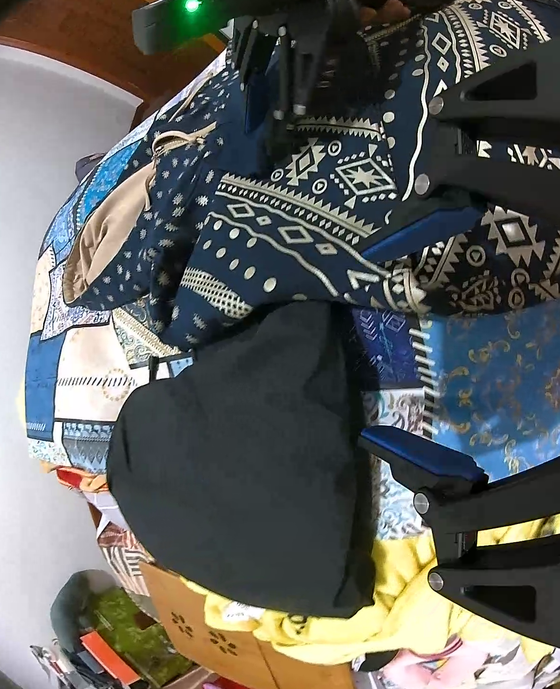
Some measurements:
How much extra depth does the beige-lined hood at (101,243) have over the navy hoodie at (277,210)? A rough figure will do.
Approximately 6 in.
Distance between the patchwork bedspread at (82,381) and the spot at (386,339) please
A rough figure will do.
Approximately 18 in.
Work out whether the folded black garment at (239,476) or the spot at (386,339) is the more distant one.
The spot at (386,339).
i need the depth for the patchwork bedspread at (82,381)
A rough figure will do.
Approximately 16 in.
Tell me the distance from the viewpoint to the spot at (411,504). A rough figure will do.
Approximately 7 in.
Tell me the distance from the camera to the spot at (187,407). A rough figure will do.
Approximately 8 in.
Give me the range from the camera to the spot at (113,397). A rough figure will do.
Approximately 16 in.
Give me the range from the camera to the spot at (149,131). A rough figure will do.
Approximately 11 in.
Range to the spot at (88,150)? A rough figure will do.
Approximately 47 in.
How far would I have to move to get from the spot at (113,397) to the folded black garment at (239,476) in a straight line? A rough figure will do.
Approximately 13 in.
